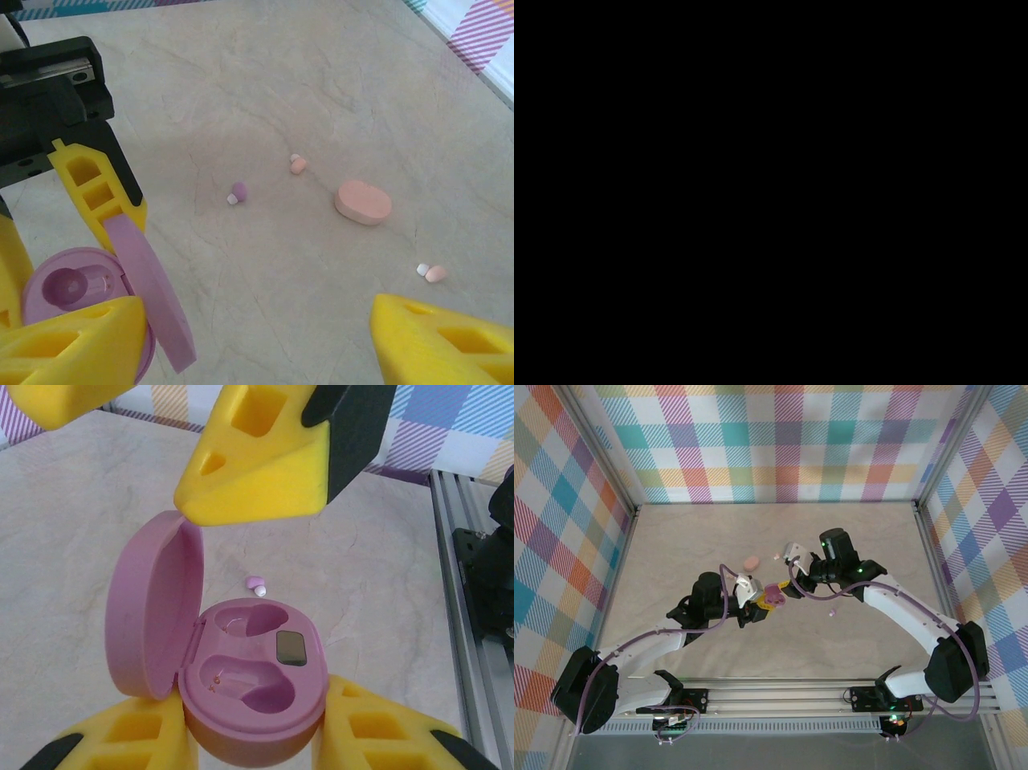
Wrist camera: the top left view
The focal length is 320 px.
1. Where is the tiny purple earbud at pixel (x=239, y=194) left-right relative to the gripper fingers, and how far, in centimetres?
Left: 1.9 cm
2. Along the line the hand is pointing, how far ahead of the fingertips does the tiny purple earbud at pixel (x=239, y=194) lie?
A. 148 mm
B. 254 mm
B
